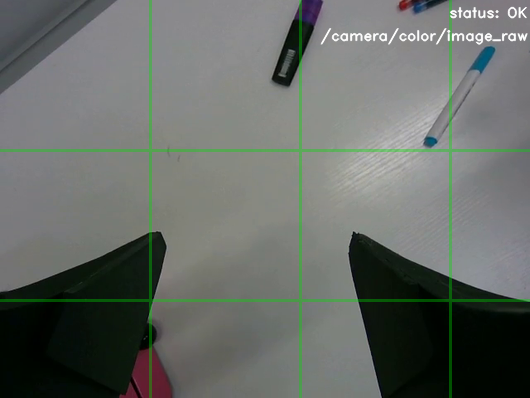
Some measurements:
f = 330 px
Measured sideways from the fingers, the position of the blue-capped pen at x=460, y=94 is 220 millimetres to the right.
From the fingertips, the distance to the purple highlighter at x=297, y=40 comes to 308 millimetres.
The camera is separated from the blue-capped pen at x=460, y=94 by 354 millimetres.
